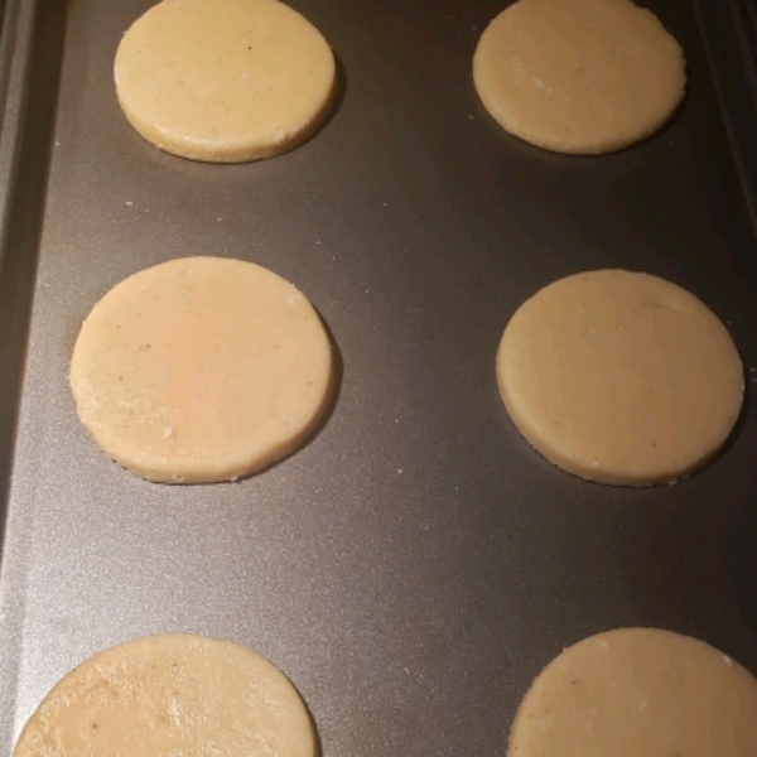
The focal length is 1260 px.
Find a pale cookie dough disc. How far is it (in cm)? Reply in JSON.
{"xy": [202, 371], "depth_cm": 33.2}
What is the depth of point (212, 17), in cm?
38.3
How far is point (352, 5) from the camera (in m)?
0.400
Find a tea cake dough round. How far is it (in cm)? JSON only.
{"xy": [170, 704], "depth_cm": 29.9}
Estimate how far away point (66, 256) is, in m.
0.352
